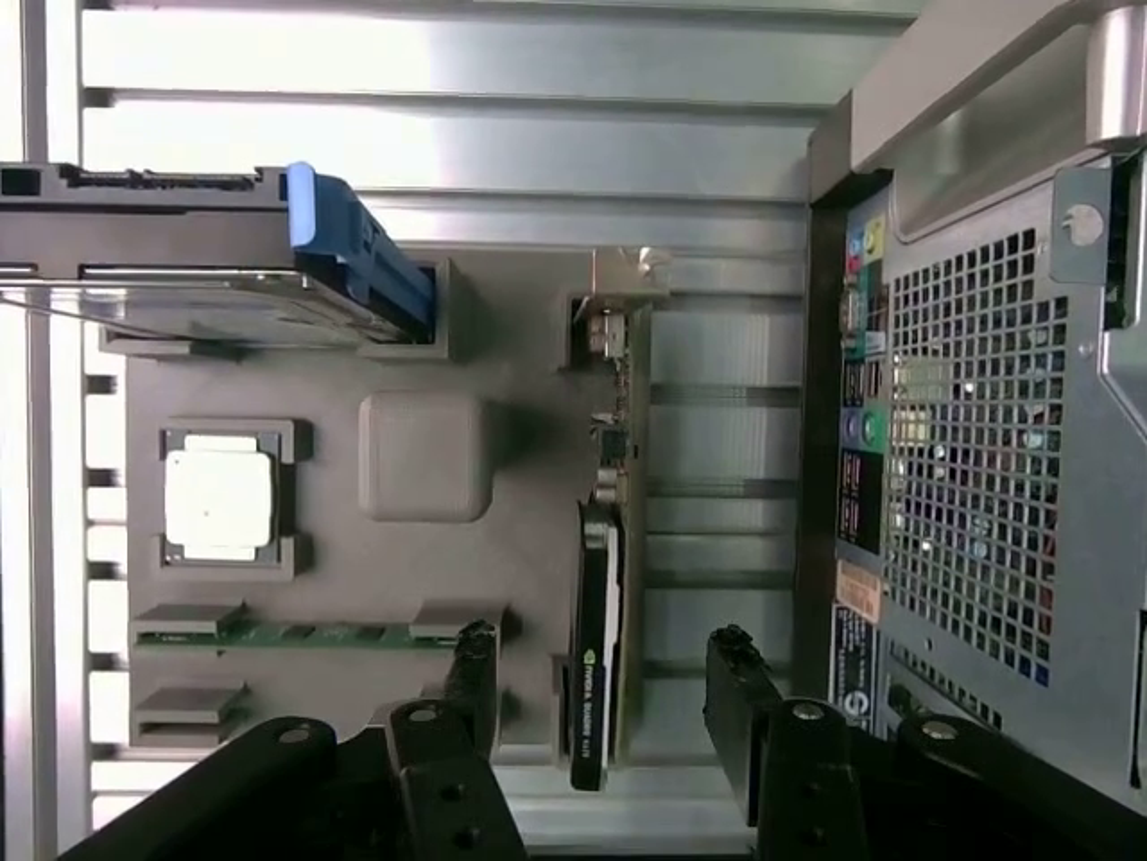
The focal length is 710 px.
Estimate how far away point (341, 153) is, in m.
0.29
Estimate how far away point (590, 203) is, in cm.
29.6
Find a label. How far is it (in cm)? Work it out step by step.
Pixel: (853, 668)
Edges: (832, 666), (877, 668)
Size in the image = √((877 - 832)² + (668 - 666)²) = 45 px
Real size ≈ 1.8 cm
Depth = focal length · real size / size in the image = 710 · 1.8 / 45 = 28.4 cm
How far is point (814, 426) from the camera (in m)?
0.28
